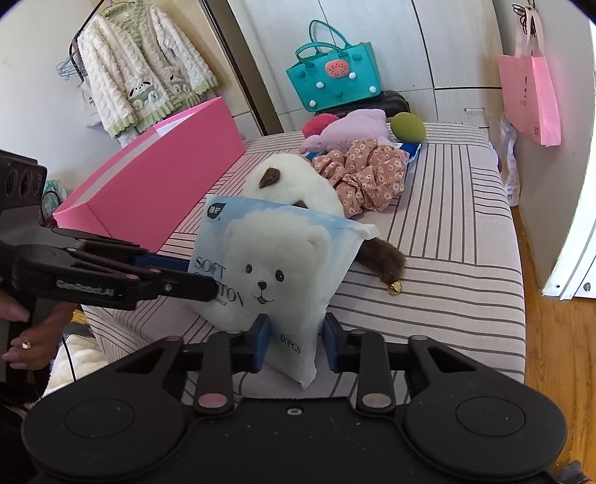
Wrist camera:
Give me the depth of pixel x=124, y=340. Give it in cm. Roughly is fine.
The z-distance from the camera to pixel x=124, y=340 is 23 cm.

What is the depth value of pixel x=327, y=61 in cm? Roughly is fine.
Measured from the camera, pixel x=327, y=61 is 76 cm away.

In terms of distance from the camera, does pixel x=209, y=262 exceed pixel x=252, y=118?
No.

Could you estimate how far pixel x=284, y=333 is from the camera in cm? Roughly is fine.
Pixel x=284, y=333 sits 15 cm from the camera.

